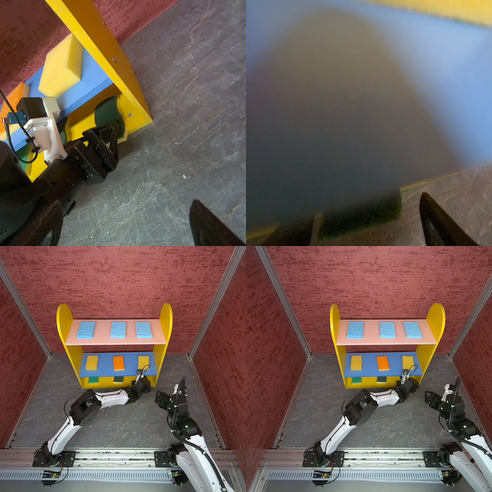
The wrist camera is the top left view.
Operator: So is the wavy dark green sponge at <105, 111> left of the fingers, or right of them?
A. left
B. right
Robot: A
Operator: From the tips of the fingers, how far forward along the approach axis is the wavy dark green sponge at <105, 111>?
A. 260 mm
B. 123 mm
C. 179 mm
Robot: A
